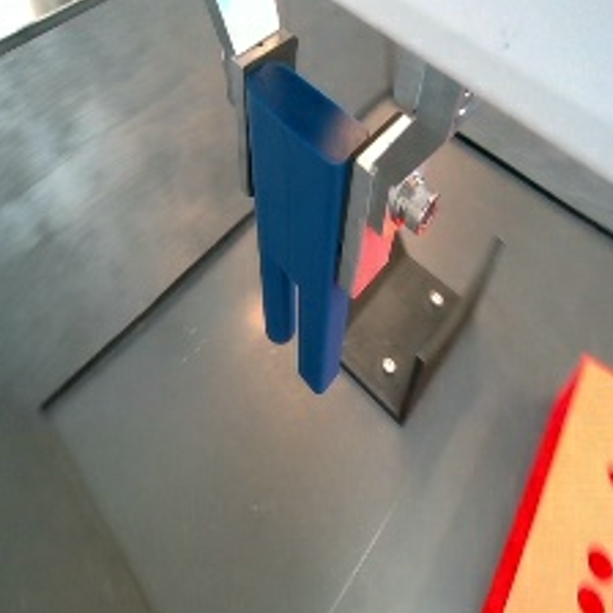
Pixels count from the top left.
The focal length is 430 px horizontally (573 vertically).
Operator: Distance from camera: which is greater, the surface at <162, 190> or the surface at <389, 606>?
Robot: The surface at <162, 190>.
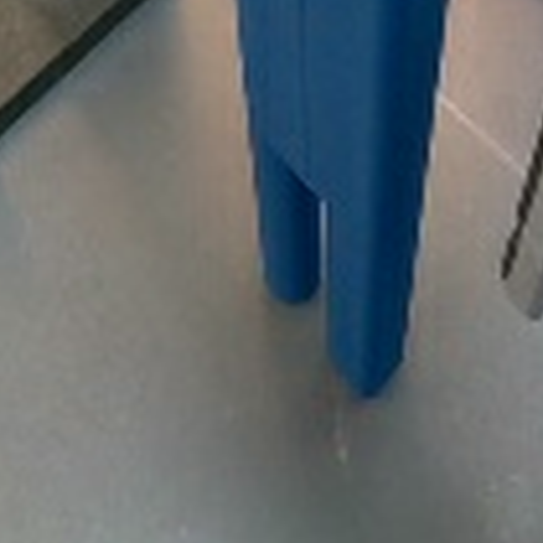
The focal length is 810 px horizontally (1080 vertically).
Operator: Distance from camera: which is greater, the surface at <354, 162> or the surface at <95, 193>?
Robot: The surface at <95, 193>.
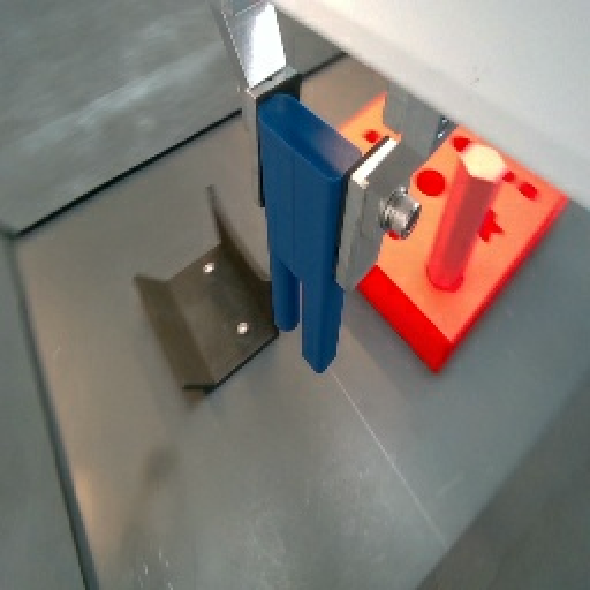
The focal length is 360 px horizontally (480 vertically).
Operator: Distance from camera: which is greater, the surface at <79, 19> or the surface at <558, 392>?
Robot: The surface at <79, 19>.
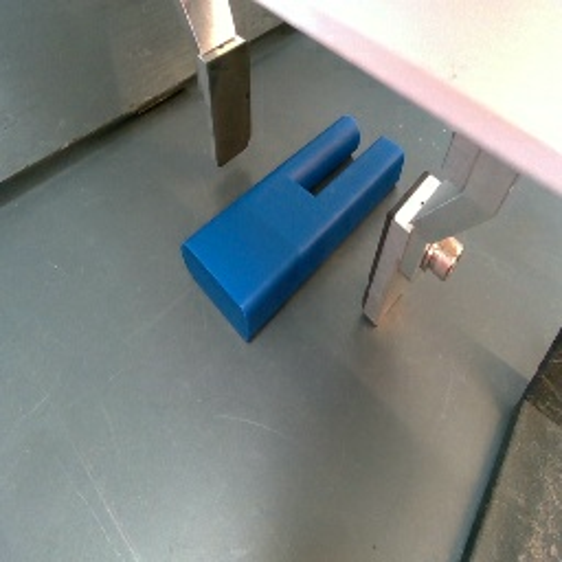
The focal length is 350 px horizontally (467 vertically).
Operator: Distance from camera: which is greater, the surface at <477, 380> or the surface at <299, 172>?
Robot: The surface at <299, 172>.
